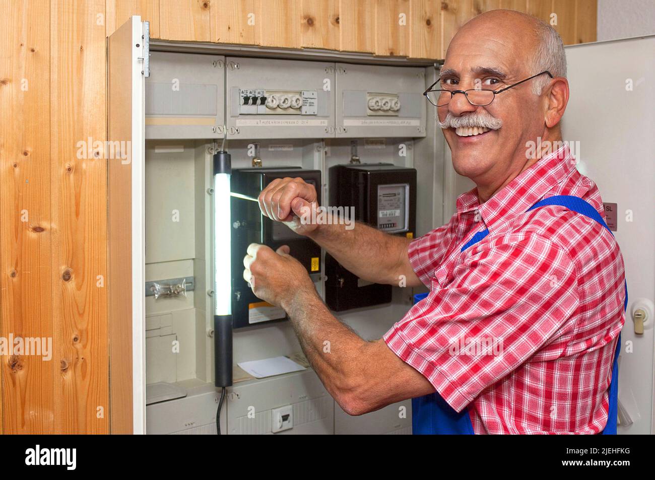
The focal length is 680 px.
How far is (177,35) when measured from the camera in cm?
196

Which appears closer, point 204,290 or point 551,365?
point 551,365

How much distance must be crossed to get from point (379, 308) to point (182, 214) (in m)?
0.93

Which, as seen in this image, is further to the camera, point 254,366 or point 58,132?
point 254,366

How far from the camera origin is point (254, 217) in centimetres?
229

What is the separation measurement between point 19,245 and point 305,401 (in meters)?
1.18

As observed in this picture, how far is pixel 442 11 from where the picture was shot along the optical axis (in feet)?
8.20

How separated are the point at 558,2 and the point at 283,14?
138cm

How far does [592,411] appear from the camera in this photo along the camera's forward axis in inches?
62.2

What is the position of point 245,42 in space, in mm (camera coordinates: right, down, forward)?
(-250, -602, 2062)

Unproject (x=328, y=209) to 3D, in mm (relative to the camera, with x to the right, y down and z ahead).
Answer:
(3, -116, 2568)

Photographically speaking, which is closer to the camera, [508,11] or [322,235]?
[508,11]

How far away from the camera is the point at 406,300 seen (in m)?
2.83

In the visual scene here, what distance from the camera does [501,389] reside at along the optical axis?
1.54 meters

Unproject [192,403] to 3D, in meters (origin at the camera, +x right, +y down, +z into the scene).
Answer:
(-0.45, 0.54, 2.26)

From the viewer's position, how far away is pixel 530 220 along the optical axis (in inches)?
59.6

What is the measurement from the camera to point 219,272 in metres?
2.07

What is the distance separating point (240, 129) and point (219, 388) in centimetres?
88

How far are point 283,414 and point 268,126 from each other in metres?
1.03

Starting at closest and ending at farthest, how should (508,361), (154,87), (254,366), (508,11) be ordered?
1. (508,361)
2. (508,11)
3. (154,87)
4. (254,366)

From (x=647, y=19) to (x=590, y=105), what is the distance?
0.98m

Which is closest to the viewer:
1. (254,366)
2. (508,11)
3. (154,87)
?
(508,11)

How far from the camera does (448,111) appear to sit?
176cm
